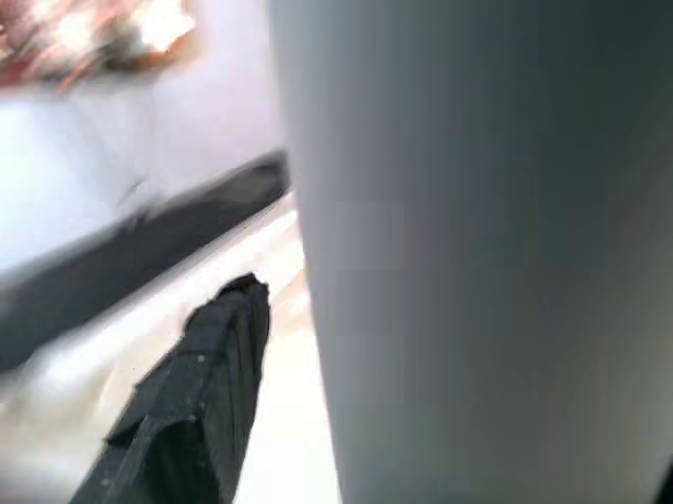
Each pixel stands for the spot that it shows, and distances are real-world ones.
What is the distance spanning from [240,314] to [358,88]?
0.184 ft

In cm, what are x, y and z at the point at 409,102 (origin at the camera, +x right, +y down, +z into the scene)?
(0.6, -1.2, 3.6)

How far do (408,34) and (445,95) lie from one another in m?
0.018

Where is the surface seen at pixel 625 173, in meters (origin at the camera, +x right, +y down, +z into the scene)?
(0.034, -0.009, 0.050)

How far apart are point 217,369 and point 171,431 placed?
0.012 meters

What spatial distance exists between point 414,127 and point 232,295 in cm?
6.6

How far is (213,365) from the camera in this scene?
2.69 inches

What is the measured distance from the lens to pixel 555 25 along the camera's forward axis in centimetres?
4.5

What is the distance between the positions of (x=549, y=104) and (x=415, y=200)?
0.022 m

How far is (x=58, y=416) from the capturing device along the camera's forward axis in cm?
34.5

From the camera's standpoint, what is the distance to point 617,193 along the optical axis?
0.051m

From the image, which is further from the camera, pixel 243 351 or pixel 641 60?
pixel 243 351

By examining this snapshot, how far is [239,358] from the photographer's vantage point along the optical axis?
0.077 meters

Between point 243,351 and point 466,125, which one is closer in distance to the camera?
point 466,125

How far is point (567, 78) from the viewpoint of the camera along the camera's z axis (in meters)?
0.046

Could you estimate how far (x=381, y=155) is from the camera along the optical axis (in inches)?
1.55

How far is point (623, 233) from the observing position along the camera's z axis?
5.3 centimetres

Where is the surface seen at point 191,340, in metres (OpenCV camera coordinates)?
(-0.025, 0.016, 0.075)

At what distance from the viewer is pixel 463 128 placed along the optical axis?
36 millimetres
